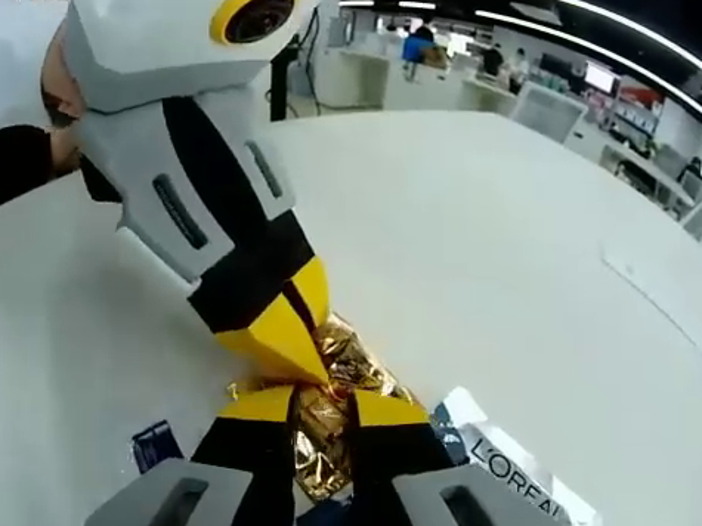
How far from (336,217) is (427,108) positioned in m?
2.407

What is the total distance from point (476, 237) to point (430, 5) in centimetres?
538.2

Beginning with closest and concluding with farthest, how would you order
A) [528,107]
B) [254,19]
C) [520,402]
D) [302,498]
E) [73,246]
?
1. [254,19]
2. [302,498]
3. [520,402]
4. [73,246]
5. [528,107]

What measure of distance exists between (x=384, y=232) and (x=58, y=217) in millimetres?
299

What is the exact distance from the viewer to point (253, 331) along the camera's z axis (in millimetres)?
95

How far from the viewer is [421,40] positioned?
86.96 inches

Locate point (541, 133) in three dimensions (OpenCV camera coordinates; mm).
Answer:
(1040, -667, 1347)

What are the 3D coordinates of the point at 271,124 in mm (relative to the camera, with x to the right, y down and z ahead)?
(-113, -200, 410)

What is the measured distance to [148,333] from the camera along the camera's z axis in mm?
135

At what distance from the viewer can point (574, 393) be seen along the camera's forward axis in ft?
0.445

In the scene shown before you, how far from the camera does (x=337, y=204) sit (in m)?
0.253

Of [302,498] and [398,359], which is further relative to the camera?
[398,359]

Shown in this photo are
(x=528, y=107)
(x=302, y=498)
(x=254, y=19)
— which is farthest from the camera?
(x=528, y=107)

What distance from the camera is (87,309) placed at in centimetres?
13.5

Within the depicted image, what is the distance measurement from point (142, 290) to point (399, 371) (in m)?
0.151

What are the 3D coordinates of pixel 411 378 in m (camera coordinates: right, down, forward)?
(0.030, 0.055, 0.141)

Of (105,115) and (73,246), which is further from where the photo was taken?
(73,246)

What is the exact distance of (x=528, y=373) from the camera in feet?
0.482

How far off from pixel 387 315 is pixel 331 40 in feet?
13.347

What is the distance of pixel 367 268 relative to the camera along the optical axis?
198 millimetres

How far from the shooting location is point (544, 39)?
3.212 meters

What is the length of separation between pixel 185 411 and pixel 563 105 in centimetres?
179.6

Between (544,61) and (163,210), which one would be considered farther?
(544,61)
